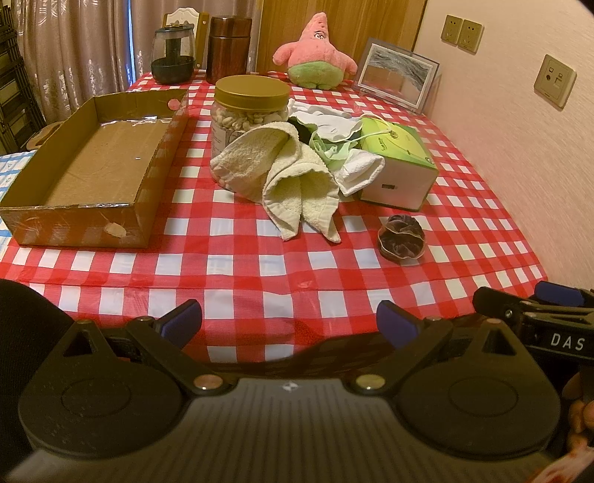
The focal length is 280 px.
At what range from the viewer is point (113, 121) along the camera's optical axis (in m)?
0.447

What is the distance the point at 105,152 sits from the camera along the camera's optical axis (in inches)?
14.89

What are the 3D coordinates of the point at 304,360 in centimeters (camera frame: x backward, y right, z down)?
(-24.5, 1.4, 11.9)

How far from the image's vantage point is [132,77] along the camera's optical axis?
134.5 cm

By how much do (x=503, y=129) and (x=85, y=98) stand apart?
2204mm

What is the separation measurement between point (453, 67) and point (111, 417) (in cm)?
83.9

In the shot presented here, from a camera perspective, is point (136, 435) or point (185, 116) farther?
point (185, 116)

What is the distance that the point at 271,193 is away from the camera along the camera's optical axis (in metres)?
0.313

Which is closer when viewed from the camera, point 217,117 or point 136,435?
point 136,435

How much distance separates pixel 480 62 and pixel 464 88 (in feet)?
0.293

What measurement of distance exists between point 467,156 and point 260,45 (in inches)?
25.62

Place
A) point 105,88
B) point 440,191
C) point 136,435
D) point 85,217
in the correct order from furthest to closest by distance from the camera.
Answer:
point 105,88 → point 440,191 → point 85,217 → point 136,435

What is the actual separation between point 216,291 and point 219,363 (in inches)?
2.64

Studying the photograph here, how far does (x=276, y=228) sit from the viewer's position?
323 millimetres

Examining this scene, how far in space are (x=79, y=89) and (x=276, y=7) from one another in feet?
5.269

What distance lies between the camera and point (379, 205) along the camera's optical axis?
370 mm

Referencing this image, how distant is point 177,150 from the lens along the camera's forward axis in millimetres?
408

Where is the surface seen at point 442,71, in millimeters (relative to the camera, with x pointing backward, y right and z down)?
(-589, 428, -457)

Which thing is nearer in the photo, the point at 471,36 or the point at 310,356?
the point at 310,356

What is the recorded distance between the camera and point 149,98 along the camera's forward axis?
0.436 metres

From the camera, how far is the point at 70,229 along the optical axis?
23.2cm

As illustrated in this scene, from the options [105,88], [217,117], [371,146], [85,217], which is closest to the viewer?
[85,217]

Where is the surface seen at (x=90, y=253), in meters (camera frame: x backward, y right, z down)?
(-0.252, -0.225, 0.021)
